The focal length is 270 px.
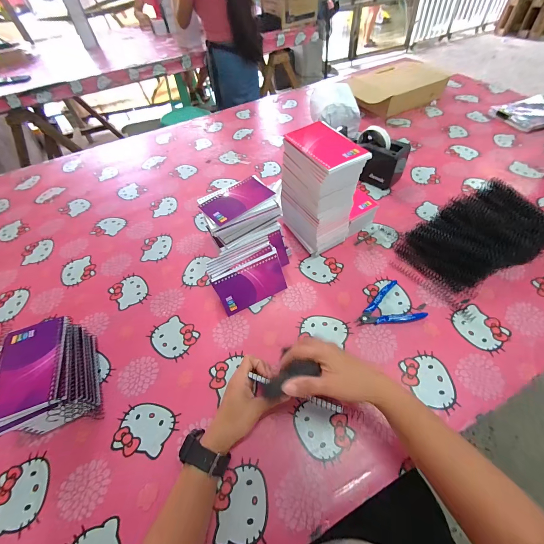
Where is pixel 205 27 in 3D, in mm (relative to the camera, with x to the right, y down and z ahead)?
(-369, -1349, 1475)

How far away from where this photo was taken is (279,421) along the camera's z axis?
0.400 metres

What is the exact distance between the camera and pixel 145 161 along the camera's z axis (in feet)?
2.872

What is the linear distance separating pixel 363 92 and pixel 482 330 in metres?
0.826

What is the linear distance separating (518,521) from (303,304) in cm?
35.9

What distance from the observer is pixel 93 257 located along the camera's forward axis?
0.633 m

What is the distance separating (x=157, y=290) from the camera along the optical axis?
565mm

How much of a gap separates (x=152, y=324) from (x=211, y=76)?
65.80 inches

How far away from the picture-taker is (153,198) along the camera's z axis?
0.760 meters

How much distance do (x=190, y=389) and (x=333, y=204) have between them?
400 millimetres

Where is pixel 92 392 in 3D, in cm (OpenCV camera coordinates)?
(-28.5, 19.0, 42.5)

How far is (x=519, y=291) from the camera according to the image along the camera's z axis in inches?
19.72

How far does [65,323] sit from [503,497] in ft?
1.938

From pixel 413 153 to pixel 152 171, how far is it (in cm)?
80.3

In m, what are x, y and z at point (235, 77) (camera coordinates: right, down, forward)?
(-0.223, -1.186, 1.636)

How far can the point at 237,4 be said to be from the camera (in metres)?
1.370

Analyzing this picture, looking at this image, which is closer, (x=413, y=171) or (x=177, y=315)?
(x=177, y=315)

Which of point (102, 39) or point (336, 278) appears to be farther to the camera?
point (102, 39)

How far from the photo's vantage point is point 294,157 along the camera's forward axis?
0.472 metres

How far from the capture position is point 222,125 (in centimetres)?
101.0

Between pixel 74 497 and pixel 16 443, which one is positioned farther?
pixel 16 443

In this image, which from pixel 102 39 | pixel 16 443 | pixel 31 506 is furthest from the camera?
pixel 102 39

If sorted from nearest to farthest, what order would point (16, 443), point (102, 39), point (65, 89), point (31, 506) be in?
point (31, 506) → point (16, 443) → point (65, 89) → point (102, 39)
